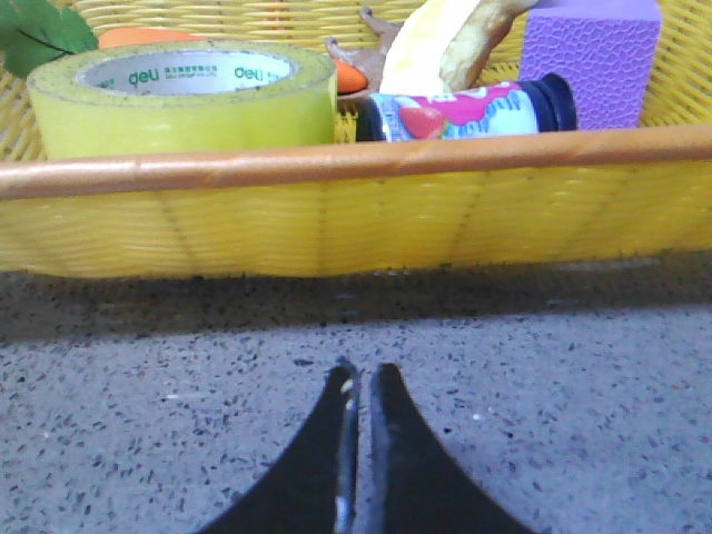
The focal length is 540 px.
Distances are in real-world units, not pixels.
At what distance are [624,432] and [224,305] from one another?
0.135m

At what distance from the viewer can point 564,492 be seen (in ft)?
0.470

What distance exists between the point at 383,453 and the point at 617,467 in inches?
3.95

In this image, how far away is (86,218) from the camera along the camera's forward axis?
0.150m

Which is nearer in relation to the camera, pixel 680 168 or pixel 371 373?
pixel 371 373

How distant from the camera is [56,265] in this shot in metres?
0.177

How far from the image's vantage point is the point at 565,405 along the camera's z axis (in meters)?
0.165

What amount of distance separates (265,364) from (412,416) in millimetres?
94

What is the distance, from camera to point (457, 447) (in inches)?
6.01

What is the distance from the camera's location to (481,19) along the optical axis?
0.912ft

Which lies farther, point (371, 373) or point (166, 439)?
point (166, 439)

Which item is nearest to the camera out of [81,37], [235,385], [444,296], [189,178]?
[189,178]

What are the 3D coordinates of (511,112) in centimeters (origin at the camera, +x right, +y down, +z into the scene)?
(5.8, -5.5, 21.0)

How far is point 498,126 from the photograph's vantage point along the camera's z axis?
20.9 centimetres

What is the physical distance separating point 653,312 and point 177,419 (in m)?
0.167

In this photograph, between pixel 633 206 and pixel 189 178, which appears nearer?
pixel 189 178

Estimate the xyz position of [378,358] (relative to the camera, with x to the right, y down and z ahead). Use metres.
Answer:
(0.006, 0.034, 0.178)

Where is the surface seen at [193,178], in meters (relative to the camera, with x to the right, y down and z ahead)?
(-0.041, -0.019, 0.135)

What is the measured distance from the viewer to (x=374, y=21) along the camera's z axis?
35.9 centimetres

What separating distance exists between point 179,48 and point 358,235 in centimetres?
14.1

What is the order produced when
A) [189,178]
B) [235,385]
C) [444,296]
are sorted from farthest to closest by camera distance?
[444,296] → [235,385] → [189,178]

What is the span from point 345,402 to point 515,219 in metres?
0.098

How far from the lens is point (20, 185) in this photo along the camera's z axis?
0.435 feet
